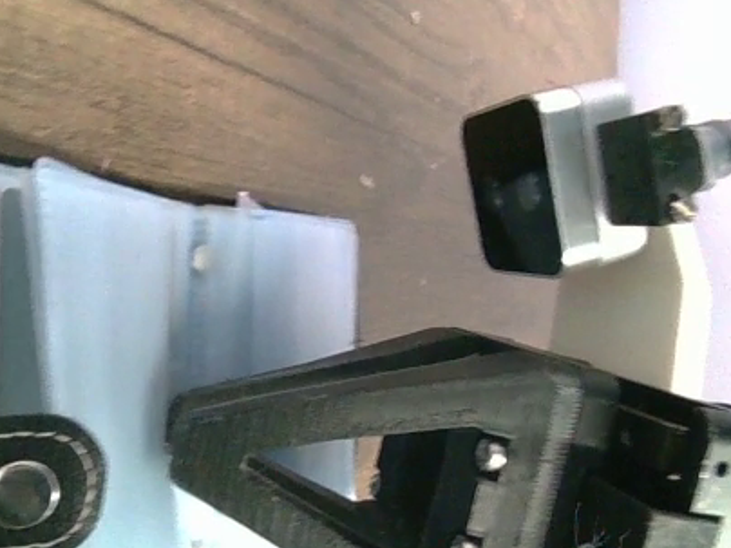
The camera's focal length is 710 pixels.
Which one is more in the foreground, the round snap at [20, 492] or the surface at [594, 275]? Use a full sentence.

Between the round snap at [20, 492] and the surface at [594, 275], the lens is nearest to the round snap at [20, 492].

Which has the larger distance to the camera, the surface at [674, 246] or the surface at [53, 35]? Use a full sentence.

Comparing the surface at [53, 35] and the surface at [674, 246], the more distant object is the surface at [674, 246].

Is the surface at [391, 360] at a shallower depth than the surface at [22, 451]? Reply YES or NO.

NO

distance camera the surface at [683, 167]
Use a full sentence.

Along the camera's viewing axis, the surface at [683, 167] is 14.8cm out.

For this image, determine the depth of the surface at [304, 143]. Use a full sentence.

Seen from the camera, the surface at [304, 143] lies at a depth of 21.8cm.

